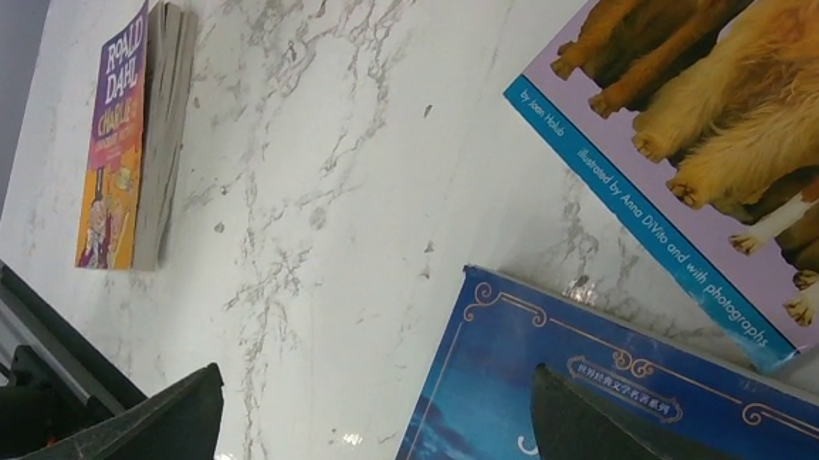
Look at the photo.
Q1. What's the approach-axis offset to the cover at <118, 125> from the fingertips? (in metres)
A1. around 0.312 metres

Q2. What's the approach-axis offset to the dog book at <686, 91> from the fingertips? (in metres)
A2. around 0.104 metres

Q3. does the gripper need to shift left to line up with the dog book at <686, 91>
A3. nope

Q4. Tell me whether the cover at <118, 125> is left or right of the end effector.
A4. left

